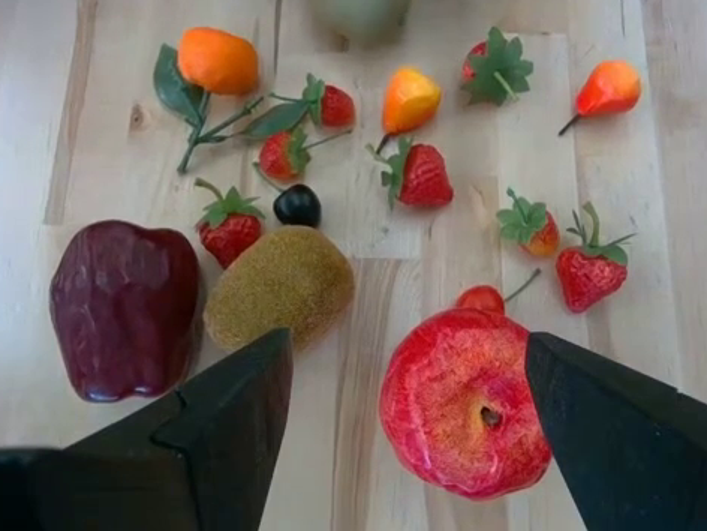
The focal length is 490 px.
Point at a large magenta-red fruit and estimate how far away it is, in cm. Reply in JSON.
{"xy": [465, 396], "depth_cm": 18.4}
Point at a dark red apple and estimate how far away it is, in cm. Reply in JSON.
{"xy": [123, 306], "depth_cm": 20.8}
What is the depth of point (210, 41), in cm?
25.5
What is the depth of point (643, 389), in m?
0.08
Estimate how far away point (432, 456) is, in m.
0.18
